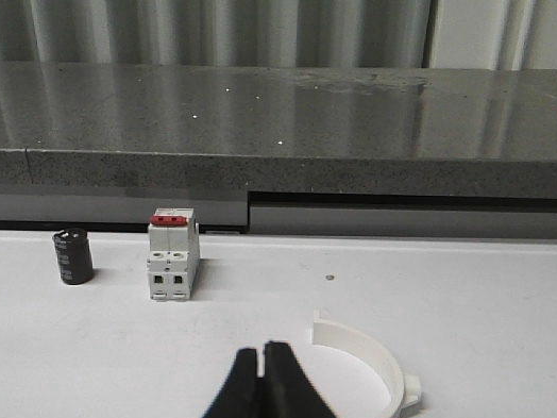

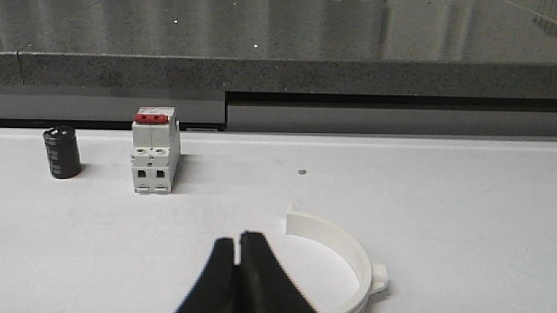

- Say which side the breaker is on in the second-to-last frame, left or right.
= left
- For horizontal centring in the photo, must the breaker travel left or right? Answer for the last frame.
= right
